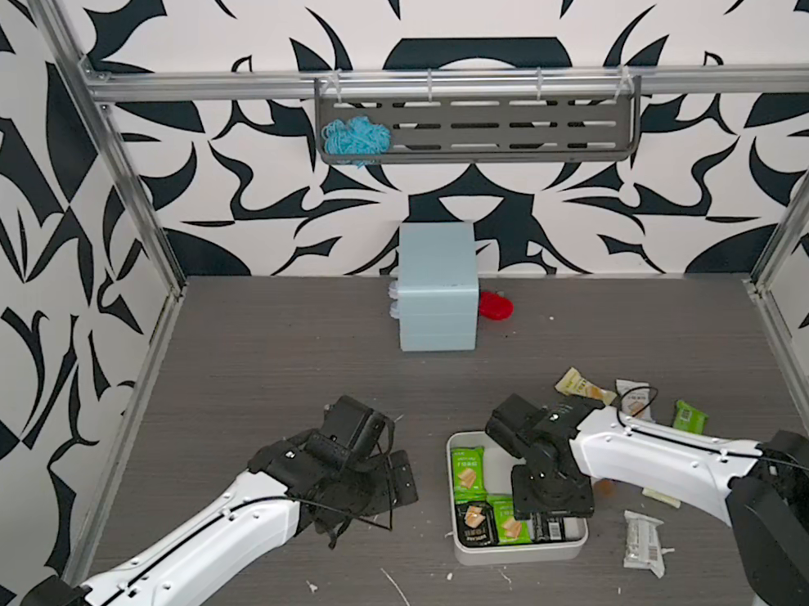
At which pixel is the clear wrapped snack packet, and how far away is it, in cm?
(644, 551), 87.1 cm
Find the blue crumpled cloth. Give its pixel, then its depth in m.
(361, 139), 0.924 m
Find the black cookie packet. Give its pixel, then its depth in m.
(475, 529), 0.873 m
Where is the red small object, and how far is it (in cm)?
(493, 307), 117.5 cm
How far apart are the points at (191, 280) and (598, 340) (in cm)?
80.5
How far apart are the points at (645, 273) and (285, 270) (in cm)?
72.6
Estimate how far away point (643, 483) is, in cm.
58.9
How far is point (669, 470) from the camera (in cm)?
54.9
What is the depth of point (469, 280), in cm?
99.8
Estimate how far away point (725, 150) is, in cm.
105.3
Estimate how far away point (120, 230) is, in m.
1.082
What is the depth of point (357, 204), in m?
1.124
